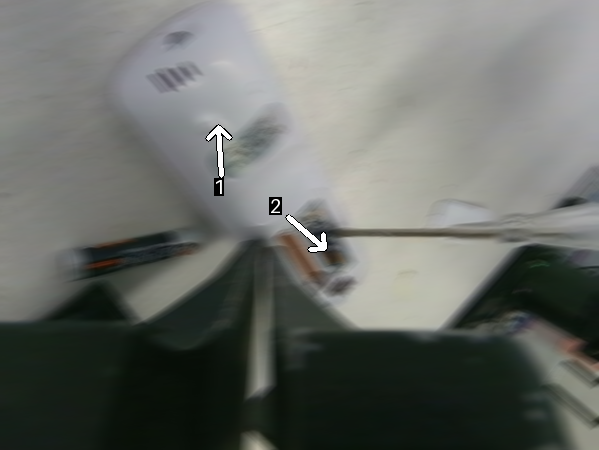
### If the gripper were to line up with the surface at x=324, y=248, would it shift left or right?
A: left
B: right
B: right

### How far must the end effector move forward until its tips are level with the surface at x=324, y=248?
13mm

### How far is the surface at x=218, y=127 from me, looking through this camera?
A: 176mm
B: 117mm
B: 117mm

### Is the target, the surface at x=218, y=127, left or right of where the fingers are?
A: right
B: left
B: left

